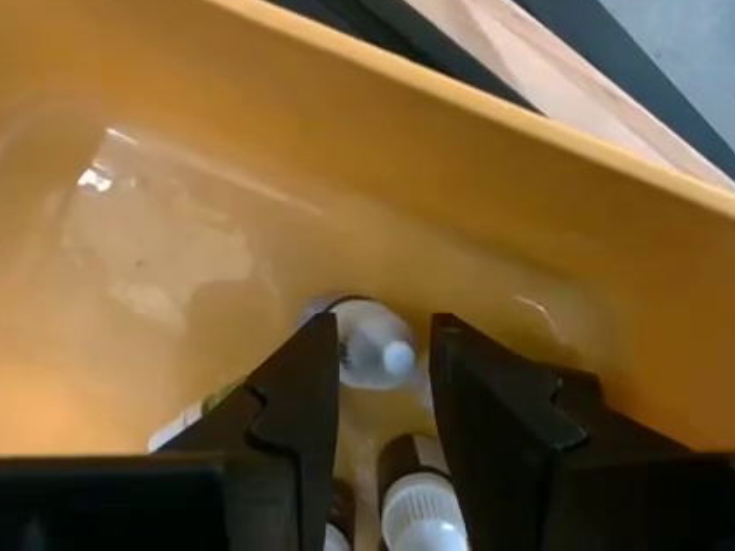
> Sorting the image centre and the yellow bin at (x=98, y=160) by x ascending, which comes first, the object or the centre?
the object
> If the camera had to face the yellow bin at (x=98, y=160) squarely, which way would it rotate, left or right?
left
